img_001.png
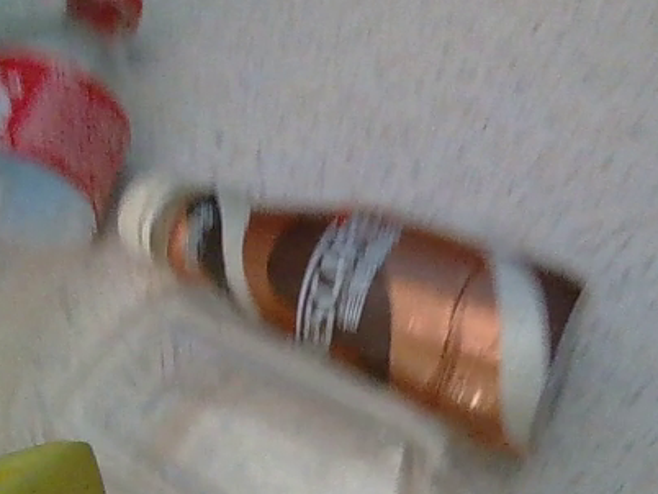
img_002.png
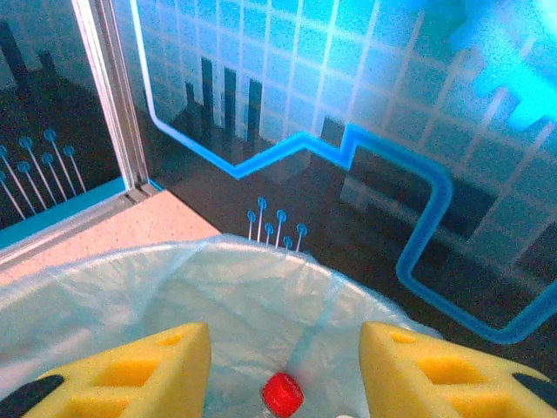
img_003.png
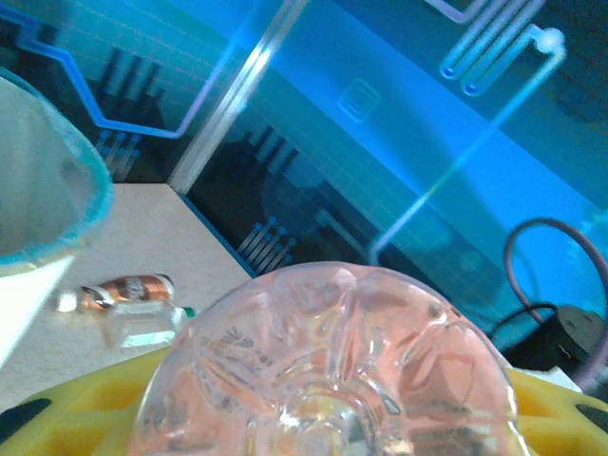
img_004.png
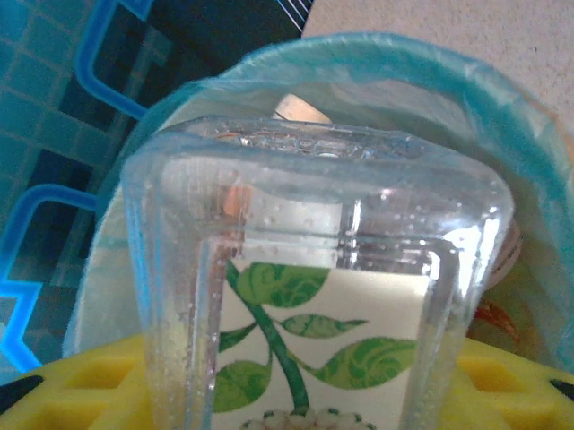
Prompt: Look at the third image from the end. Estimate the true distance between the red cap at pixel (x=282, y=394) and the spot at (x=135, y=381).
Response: About 21.3 cm

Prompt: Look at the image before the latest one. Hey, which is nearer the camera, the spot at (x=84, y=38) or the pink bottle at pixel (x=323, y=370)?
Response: The pink bottle at pixel (x=323, y=370)

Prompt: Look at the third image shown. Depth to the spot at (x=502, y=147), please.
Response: About 68.7 cm

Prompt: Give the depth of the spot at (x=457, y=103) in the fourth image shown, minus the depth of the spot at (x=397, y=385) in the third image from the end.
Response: 7.5 cm

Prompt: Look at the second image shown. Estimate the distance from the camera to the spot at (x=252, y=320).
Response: About 23.0 cm

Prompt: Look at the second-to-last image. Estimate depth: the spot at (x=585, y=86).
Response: About 62.1 cm

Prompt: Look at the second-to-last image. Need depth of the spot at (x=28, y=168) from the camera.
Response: About 38.4 cm

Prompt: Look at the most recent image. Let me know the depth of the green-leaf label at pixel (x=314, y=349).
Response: About 5.6 cm

